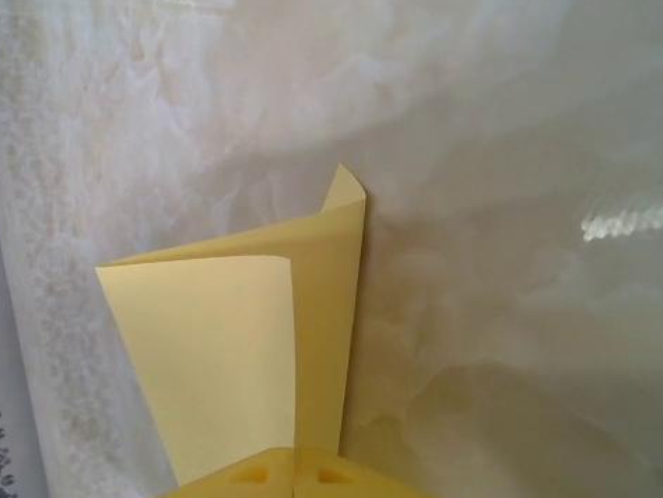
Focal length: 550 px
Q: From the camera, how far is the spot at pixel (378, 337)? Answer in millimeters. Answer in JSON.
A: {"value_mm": 122}
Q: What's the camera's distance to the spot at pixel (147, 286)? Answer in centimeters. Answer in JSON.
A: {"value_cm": 13.5}
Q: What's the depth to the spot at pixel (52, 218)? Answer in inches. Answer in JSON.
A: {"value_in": 14.7}
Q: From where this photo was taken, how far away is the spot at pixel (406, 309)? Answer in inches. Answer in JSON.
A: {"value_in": 4.5}
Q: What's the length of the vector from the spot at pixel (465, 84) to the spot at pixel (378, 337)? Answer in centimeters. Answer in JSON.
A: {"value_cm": 5.5}
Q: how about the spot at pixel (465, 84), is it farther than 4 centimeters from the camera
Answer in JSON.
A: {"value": true}
